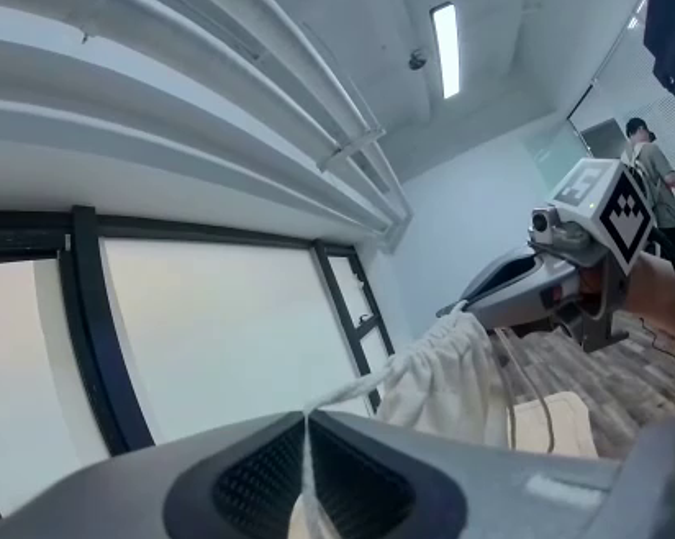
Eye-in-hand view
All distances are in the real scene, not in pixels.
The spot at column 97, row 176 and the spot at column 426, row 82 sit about 3.29 meters from each other.
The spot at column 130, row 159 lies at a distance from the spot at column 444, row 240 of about 3.25 meters.
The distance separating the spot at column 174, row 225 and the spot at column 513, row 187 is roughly 3.54 meters.
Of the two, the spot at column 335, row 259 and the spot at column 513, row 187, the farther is the spot at column 513, row 187.
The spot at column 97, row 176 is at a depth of 0.47 meters.
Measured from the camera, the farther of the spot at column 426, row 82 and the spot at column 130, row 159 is the spot at column 426, row 82.
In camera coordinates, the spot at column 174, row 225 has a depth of 0.88 meters.
